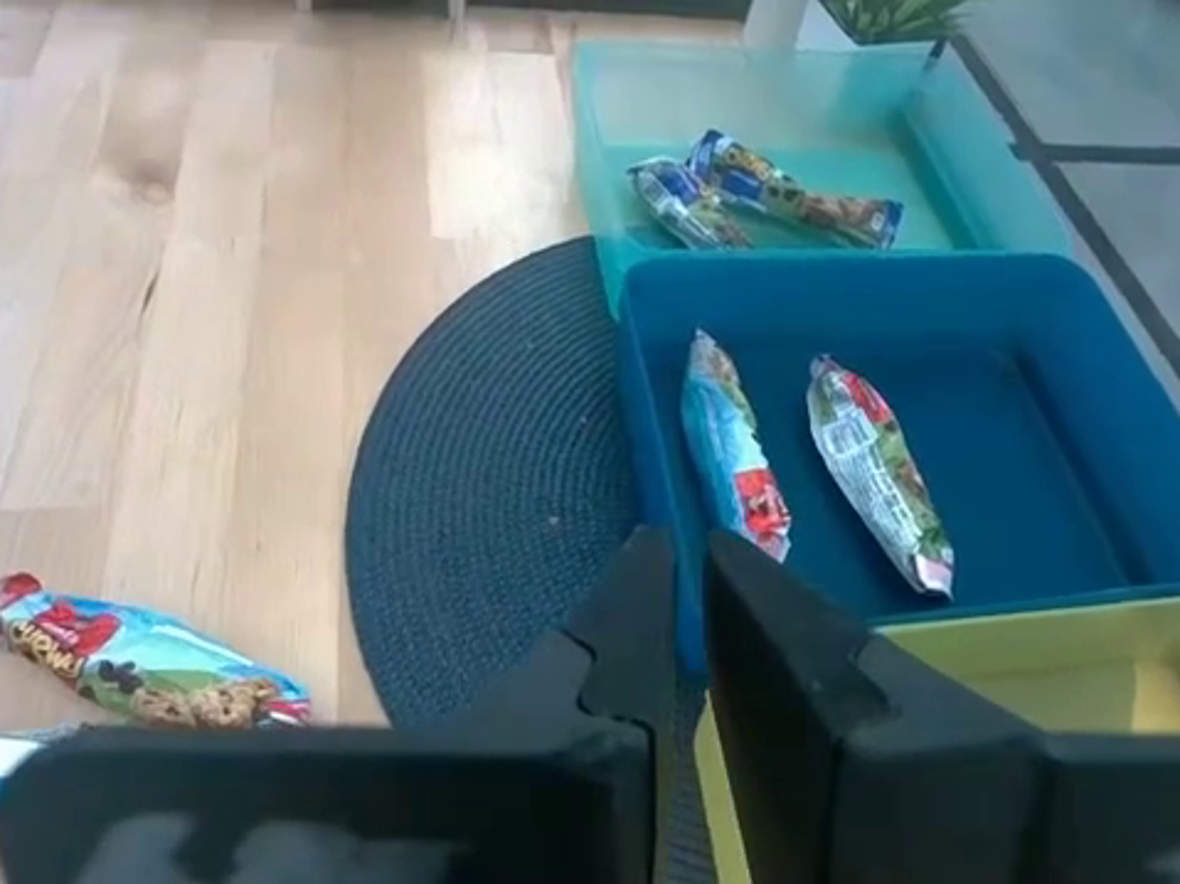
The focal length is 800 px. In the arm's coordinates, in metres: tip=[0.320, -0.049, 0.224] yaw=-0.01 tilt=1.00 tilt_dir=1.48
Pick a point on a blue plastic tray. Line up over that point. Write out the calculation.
Blue plastic tray: pixel (1087, 508)
Where the gripper would land: (549, 857)
Offset right in the picture ≈ 0.282 m
Offset up in the picture ≈ 0.175 m
Picture right, in the arm's axes = (cos(yaw), sin(yaw)) = (cos(-0.01), sin(-0.01)) = (1.000, -0.010)
Picture up, in the arm's axes = (-sin(yaw), cos(yaw)) = (0.010, 1.000)
Move = offset right × picture right + offset up × picture up = 0.282 × (1.000, -0.010) + 0.175 × (0.010, 1.000) = (0.284, 0.172) m
Goal = tip + move = (0.320, -0.049) + (0.284, 0.172) = (0.604, 0.123) m
Distance to move = √(0.284² + 0.172²) = 0.332 m
Lined up already (within 0.02 m)? 0.332 ≥ 0.02, so no
